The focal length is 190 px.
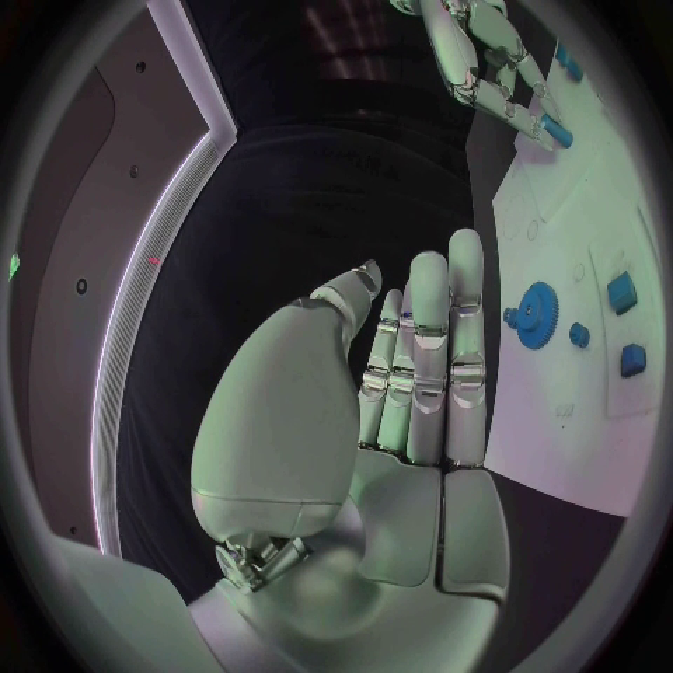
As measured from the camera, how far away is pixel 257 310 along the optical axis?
0.74 meters

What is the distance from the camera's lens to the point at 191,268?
85.1 cm

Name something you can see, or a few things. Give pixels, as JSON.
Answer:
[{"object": "blue gear", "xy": [534, 304]}]

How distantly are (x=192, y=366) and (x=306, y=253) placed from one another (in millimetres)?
699

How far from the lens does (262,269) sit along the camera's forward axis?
767mm

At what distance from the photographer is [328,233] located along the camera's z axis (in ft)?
2.42

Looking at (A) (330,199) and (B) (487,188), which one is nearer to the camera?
(B) (487,188)

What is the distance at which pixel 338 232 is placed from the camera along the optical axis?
28.72 inches

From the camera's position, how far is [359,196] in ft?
2.41

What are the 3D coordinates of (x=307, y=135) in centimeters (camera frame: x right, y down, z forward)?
(-17.9, -92.6, 84.5)

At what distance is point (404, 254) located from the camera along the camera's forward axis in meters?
0.67

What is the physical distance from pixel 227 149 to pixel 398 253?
1358 millimetres

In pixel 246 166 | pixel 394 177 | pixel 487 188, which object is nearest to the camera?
pixel 487 188

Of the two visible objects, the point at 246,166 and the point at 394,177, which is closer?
the point at 394,177

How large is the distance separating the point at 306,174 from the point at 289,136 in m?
0.35

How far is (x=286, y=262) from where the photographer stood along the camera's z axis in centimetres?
75.2

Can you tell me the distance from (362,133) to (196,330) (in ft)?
3.85

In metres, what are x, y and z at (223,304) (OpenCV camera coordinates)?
(-0.533, -0.119, 0.780)
